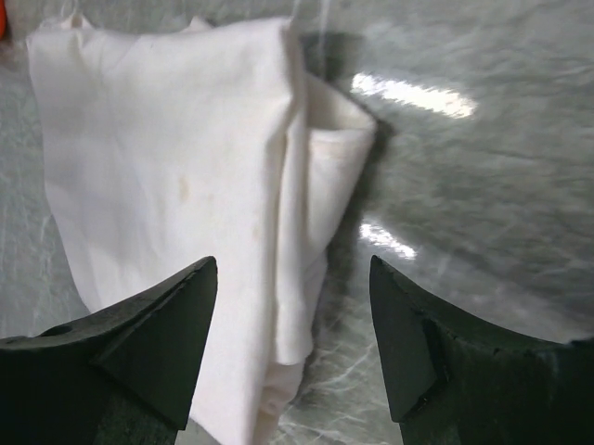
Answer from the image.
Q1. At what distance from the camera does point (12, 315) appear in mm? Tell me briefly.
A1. Close to 557 millimeters.

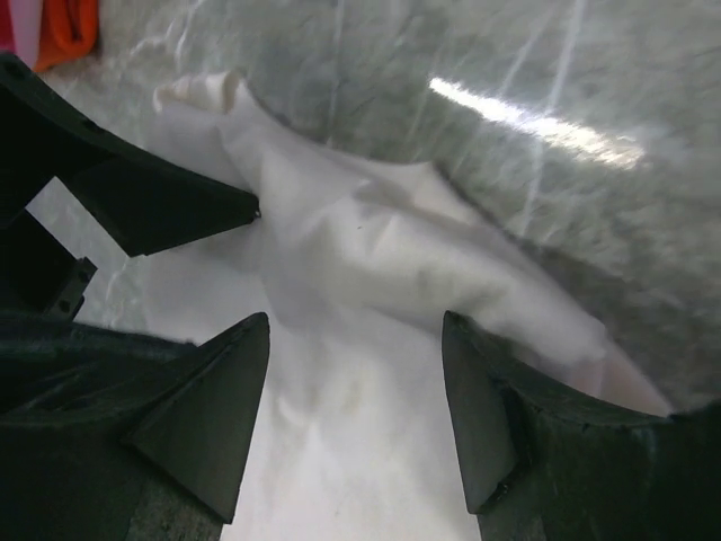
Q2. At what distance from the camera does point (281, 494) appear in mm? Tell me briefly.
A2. Close to 218 millimeters.

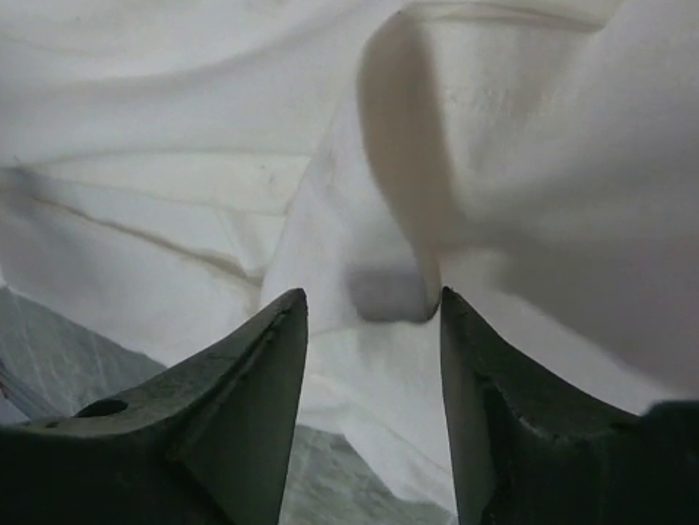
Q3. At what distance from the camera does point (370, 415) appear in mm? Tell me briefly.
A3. Close to 201 millimeters.

